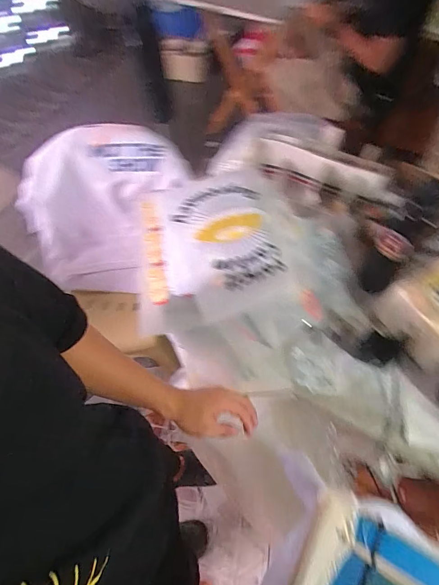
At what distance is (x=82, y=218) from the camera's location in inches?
42.26

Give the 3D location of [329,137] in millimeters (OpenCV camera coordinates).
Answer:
(304, -428, 928)

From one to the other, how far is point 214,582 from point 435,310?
1073 millimetres

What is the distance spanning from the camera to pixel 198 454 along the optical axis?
84.9cm

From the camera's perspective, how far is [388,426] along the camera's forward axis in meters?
0.583

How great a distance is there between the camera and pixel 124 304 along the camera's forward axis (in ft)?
3.699

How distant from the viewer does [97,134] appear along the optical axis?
0.951 meters

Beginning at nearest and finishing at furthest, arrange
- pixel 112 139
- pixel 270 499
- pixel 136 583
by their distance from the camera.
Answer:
pixel 136 583
pixel 270 499
pixel 112 139

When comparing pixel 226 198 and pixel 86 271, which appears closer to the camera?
pixel 226 198

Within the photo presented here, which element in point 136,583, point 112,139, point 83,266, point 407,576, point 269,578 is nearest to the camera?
point 407,576

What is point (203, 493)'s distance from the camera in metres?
1.160

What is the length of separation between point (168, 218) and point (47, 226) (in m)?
0.648

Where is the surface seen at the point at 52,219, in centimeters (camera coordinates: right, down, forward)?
(-54.1, -23.6, 109.0)

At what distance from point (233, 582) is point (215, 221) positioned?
44.01 inches

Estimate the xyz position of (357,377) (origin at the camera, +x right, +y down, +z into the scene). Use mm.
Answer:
(260, 160, 635)

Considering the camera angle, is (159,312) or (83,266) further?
(83,266)

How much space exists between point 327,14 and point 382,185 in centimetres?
109.4

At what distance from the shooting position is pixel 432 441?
1.858 feet

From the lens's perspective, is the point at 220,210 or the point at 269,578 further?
the point at 220,210

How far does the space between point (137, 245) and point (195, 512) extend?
36.14 inches

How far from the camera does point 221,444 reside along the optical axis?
82.4 cm

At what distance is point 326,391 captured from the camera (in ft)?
2.061

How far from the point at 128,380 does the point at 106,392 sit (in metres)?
0.036
